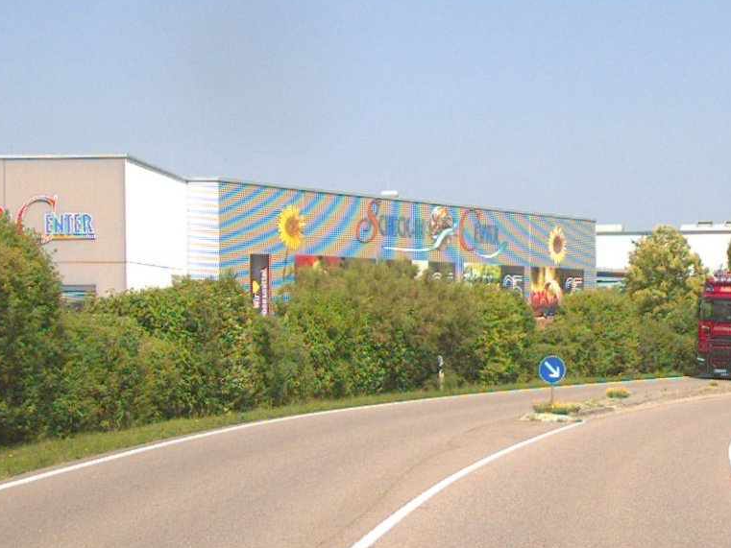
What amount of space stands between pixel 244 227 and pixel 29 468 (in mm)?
39640

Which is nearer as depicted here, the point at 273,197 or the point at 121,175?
the point at 121,175

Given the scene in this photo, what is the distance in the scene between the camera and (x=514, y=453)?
24.1 m

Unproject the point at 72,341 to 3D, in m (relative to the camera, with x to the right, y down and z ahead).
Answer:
(-4.37, 0.98, 23.80)

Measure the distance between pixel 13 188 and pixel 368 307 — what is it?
45.6ft

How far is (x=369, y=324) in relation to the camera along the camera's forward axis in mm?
41104

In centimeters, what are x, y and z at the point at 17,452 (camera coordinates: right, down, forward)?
(-445, 220, 2036)

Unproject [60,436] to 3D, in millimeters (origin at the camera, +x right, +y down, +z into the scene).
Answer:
(-4476, 2292, 23361)

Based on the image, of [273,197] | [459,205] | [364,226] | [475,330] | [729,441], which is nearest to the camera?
[729,441]

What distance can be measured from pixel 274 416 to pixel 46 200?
20343 millimetres

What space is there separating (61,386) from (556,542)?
12.1 metres

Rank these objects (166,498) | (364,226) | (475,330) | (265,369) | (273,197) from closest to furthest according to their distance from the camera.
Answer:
(166,498), (265,369), (475,330), (273,197), (364,226)

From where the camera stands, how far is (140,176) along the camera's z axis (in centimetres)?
5077

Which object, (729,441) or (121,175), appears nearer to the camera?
(729,441)

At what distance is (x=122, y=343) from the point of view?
2590 cm

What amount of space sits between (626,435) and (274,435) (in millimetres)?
7212

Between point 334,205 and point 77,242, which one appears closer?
point 77,242

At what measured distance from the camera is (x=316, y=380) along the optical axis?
3761cm

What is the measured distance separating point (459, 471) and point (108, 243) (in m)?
30.6

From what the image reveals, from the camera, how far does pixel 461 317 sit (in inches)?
1798

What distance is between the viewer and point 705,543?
42.5ft

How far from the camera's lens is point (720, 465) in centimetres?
2244

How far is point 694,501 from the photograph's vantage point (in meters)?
17.0
